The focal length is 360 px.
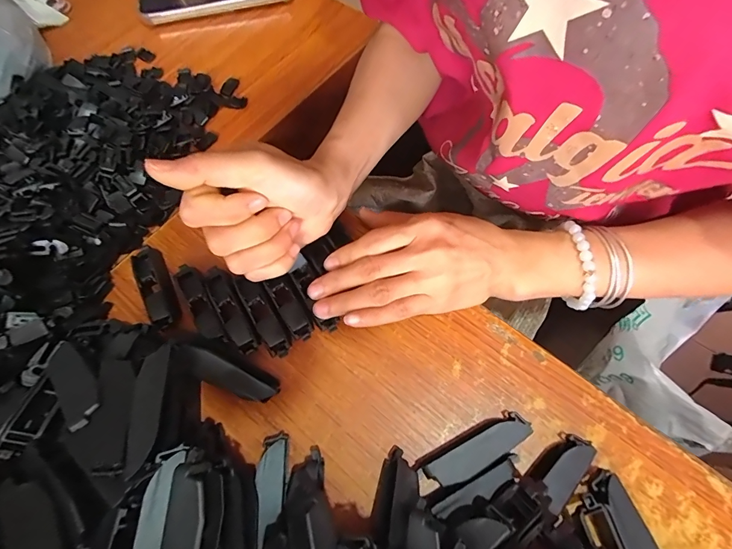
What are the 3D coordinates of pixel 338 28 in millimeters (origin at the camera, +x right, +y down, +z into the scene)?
(-30, -260, 383)

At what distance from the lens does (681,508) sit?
218mm

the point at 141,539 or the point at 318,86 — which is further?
the point at 318,86

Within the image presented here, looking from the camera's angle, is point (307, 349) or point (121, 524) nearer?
point (121, 524)

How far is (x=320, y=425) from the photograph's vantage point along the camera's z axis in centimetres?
24.2

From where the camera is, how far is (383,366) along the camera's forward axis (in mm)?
255

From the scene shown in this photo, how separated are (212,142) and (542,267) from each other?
0.30 metres

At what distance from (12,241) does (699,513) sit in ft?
1.56

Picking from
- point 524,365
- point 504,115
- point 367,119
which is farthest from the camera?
point 367,119

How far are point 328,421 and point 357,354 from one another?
48mm

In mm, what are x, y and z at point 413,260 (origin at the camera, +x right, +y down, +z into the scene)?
(32, -9, 239)

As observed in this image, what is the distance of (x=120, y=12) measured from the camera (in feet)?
1.33

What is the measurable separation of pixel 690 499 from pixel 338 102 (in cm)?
41.8

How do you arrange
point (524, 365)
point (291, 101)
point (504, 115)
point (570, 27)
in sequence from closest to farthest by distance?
point (570, 27) < point (504, 115) < point (524, 365) < point (291, 101)

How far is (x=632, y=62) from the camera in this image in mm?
151

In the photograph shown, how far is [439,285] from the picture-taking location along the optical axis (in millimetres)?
241

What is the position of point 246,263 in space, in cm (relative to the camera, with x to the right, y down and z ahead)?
(-7.3, -0.7, 22.2)

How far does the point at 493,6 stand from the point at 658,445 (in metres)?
0.27

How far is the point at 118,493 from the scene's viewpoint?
0.582ft

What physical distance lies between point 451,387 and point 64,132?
14.86 inches

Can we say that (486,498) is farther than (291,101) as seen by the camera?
No

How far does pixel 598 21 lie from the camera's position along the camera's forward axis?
5.85 inches

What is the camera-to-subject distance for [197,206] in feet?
0.65
